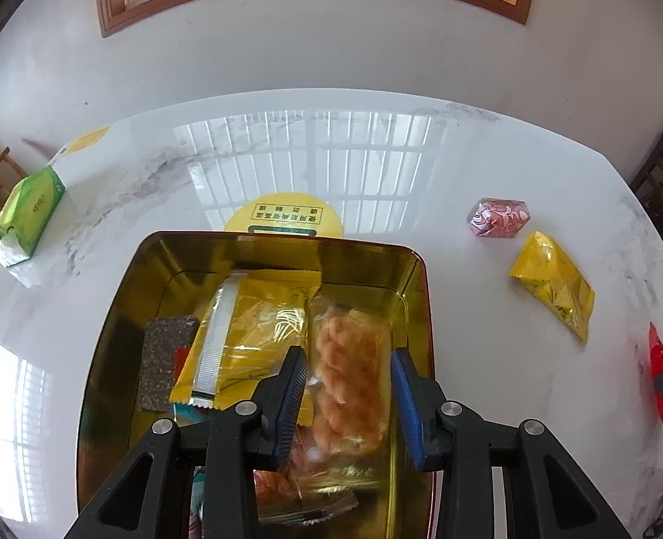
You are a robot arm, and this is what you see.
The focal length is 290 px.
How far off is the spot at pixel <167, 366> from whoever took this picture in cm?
13.5 cm

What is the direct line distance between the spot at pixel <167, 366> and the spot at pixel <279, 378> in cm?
8.8 cm

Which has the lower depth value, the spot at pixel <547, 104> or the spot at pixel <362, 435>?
the spot at pixel <362, 435>

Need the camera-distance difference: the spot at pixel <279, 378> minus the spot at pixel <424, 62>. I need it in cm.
-66.3 cm

